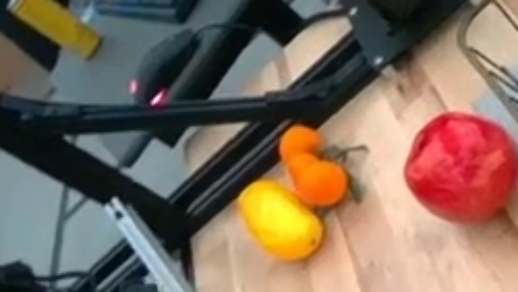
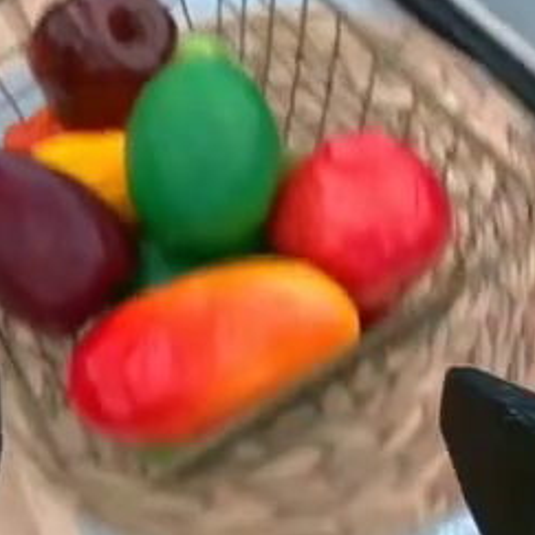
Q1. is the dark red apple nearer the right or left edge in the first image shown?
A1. Right.

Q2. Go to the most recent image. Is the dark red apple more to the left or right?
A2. Left.

